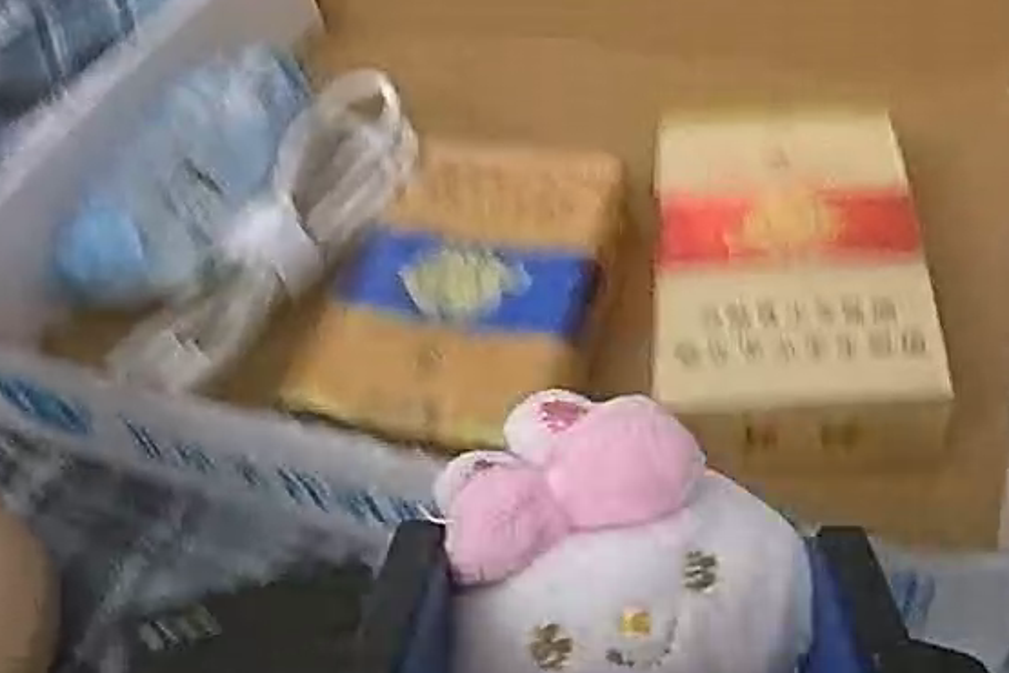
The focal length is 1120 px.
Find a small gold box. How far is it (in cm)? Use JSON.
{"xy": [797, 328], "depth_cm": 21.2}
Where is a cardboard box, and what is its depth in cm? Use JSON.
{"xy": [513, 33], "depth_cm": 33.8}
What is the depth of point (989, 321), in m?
0.238
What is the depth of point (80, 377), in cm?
19.8
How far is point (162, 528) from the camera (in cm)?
22.0
